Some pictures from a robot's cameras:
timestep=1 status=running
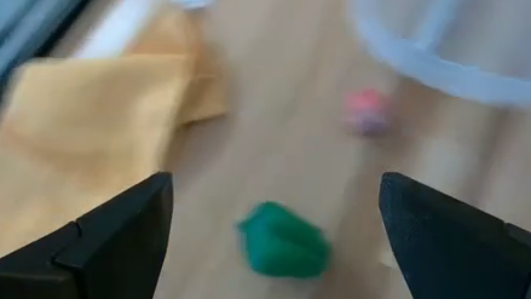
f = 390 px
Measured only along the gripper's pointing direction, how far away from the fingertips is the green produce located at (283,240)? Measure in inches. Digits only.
4.1

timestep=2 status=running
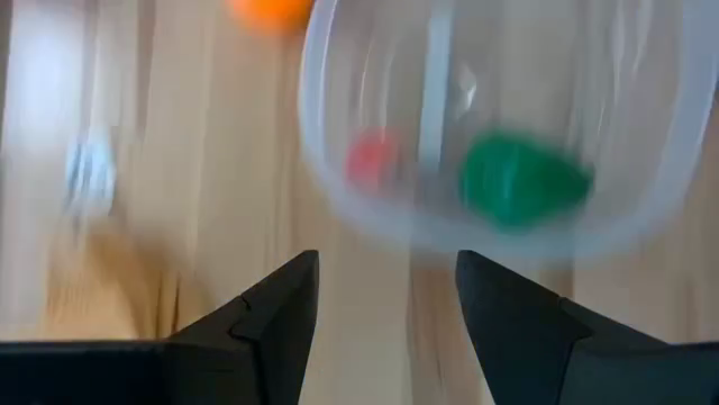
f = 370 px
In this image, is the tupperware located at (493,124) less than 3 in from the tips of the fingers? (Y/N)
N

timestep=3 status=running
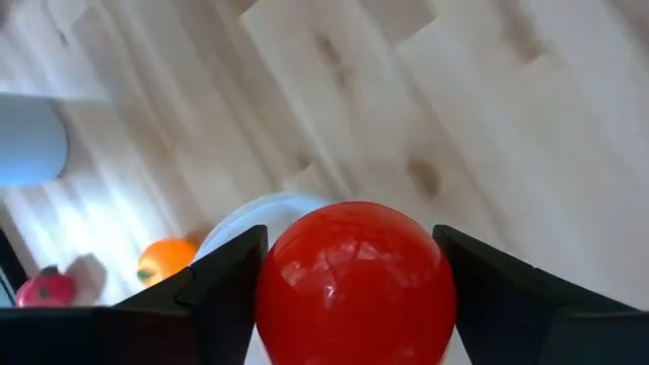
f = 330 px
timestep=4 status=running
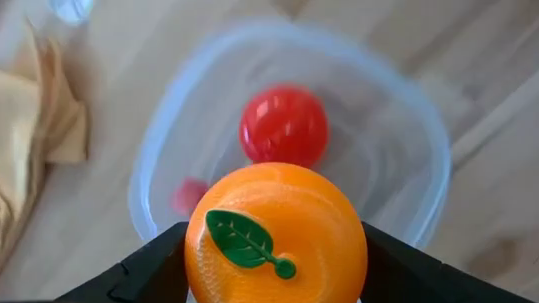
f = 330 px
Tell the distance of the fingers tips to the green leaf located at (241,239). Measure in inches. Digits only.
1.4

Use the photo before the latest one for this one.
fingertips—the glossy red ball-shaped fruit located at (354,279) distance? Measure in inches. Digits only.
1.4

